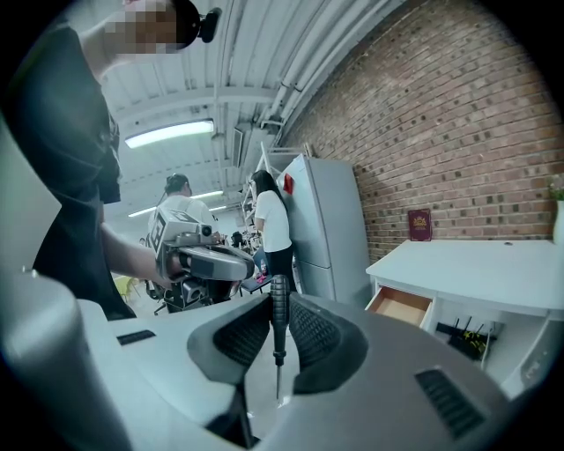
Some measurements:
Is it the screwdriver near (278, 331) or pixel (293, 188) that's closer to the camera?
Looks like the screwdriver near (278, 331).
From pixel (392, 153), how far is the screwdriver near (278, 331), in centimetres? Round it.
I get 123 centimetres.
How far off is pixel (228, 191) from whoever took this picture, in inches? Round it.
Roughly 148 inches from the viewpoint.
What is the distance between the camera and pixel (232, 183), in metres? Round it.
About 3.76 metres.
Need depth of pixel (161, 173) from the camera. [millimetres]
Its depth is about 2291 millimetres.
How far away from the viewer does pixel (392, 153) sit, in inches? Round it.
The depth is 29 inches.
